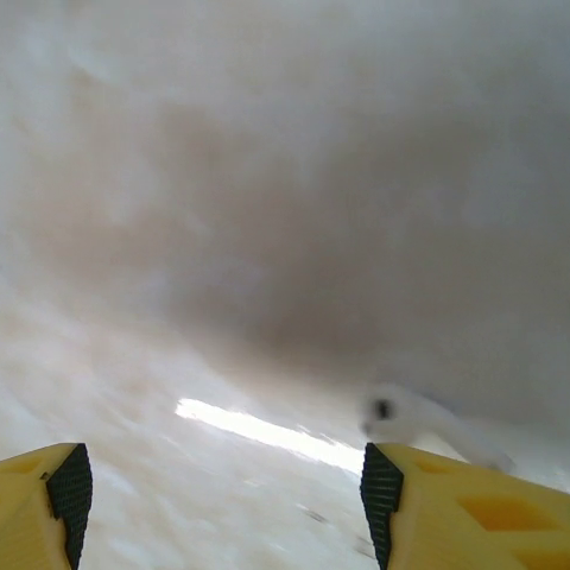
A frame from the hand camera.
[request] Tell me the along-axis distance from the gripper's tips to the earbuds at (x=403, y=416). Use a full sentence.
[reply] In the pointing direction, the distance still to close between the jaws and the earbuds at (x=403, y=416) is 22 mm.
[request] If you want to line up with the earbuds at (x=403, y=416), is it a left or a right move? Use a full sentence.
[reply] Measured against the claw, the earbuds at (x=403, y=416) lies right.
